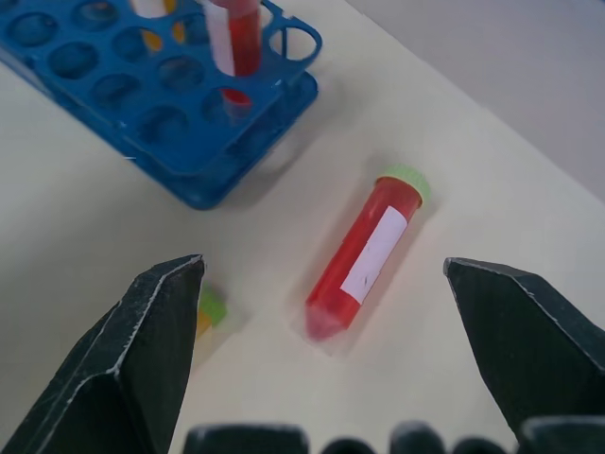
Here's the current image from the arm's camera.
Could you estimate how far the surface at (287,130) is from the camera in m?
0.27
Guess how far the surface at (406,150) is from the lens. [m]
0.27
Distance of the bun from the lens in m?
no bun visible
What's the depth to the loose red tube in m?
0.22
